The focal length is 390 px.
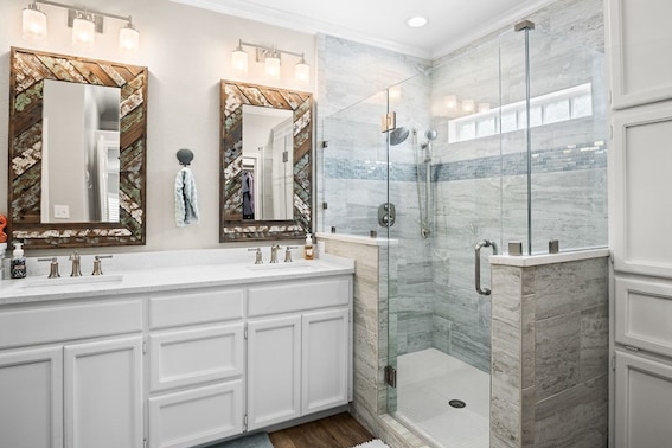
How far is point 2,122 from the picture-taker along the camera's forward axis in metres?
2.06

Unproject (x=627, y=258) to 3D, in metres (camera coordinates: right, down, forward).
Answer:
(1.26, 0.15, 1.70)

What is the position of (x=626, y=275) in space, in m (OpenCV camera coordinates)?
(1.26, 0.22, 1.71)

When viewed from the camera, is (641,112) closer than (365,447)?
Yes

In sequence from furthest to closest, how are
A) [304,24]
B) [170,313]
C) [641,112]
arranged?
1. [304,24]
2. [170,313]
3. [641,112]

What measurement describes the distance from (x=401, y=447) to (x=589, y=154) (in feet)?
5.71

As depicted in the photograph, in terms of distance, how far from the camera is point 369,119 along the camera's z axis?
2539 millimetres

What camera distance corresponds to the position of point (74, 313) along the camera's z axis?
1.76 metres

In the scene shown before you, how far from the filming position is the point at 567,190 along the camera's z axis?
5.90ft

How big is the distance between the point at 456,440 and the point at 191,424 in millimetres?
1360

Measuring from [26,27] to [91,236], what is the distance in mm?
1182

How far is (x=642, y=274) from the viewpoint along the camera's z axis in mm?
1646

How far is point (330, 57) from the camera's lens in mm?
2997

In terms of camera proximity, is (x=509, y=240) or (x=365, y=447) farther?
(x=365, y=447)

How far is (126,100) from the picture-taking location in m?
2.32

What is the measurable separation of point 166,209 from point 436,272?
5.87 ft

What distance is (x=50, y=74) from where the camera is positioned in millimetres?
2134

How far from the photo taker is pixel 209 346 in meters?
2.04

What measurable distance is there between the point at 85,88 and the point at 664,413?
324cm

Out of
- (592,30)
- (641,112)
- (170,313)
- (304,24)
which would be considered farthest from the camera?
(304,24)

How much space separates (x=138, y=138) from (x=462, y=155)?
1979 millimetres

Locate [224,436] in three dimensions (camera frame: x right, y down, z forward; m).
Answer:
(-0.60, 1.13, 2.08)

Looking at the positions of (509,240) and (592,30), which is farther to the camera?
(592,30)
